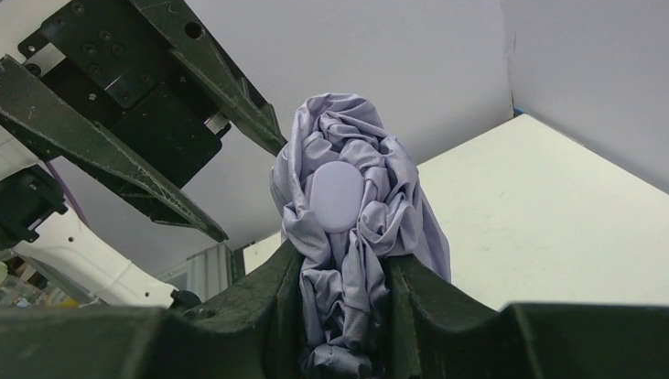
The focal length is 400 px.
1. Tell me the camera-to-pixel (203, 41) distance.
0.19 m.
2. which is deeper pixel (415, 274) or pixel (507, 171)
Pixel (507, 171).
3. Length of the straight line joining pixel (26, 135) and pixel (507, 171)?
0.75 m.
